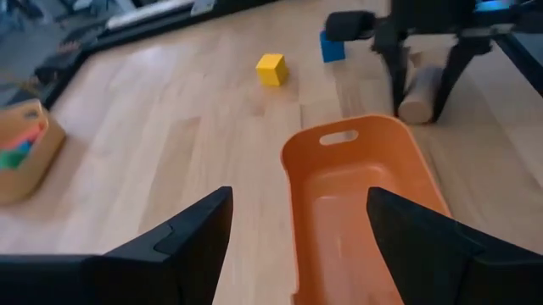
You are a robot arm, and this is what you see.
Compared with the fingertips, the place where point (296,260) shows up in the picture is lower.
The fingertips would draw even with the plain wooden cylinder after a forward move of 18 centimetres.
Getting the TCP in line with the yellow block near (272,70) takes 1 centimetre to the left and 4 centimetres up.
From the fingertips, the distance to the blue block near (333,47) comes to 31 centimetres.
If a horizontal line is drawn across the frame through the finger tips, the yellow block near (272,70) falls above it.
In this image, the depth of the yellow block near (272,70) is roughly 37 centimetres.
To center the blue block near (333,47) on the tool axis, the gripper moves 7 centimetres to the right and 7 centimetres up.
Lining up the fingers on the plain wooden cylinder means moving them 13 centimetres to the right and 0 centimetres up.
